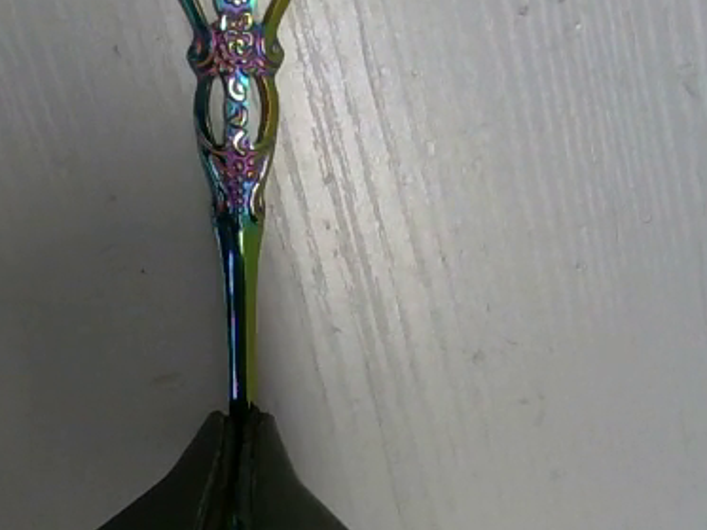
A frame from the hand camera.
What's the length of the vector from the point at (332, 341) to the point at (152, 256) (cm)? Answer: 3.9
What's the z-distance of the point at (332, 341) from the camera (cm)? Answer: 14.6
Is the separation between the point at (507, 288) and the camera under 6cm? Reply YES or NO. Answer: NO
